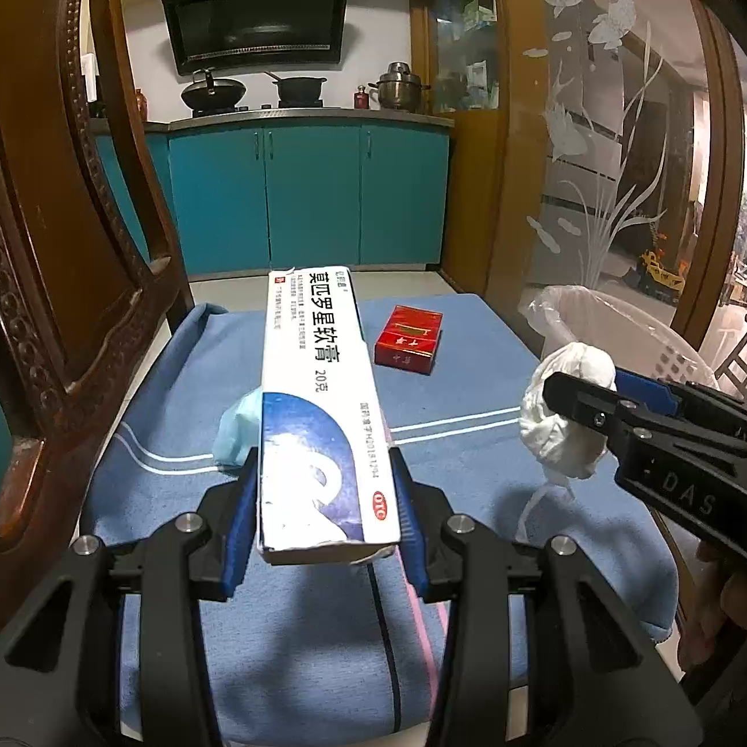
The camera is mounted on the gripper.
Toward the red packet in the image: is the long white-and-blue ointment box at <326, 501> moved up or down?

up

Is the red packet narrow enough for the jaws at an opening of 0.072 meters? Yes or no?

yes

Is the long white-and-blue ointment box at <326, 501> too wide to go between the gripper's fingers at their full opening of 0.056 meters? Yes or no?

no

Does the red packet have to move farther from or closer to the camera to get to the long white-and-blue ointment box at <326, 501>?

closer

